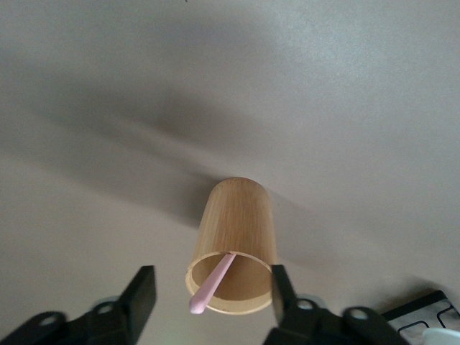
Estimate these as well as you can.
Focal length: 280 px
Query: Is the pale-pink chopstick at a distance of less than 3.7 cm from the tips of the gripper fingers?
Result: yep
